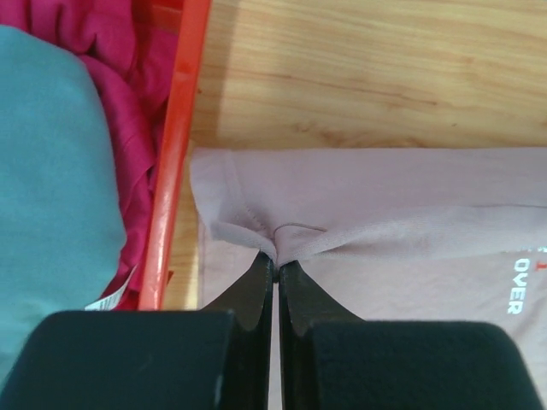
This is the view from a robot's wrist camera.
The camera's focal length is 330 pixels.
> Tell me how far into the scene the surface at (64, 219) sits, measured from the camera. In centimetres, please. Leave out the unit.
16.2
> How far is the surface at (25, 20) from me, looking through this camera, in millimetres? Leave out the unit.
180
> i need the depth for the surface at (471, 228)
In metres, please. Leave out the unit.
0.231
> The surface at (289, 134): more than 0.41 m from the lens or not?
Nope
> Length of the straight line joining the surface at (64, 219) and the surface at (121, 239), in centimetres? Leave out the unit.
2.9
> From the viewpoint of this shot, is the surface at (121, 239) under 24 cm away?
Yep
